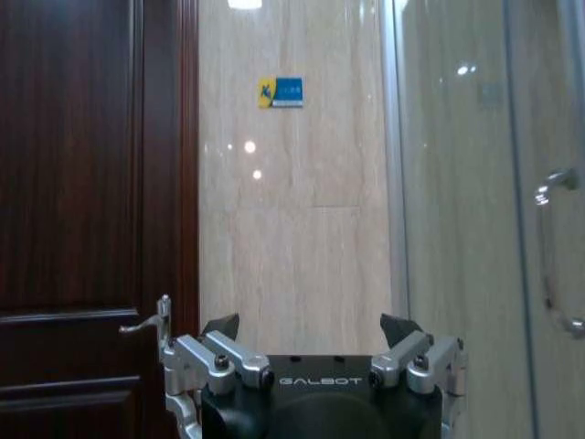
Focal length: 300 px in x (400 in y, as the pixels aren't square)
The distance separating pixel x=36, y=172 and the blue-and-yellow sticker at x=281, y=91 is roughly 71.6 cm.
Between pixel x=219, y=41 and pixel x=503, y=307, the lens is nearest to pixel x=503, y=307.
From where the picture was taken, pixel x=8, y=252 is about 80.4 cm away.
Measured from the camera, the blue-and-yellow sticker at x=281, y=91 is 80.9 cm away.
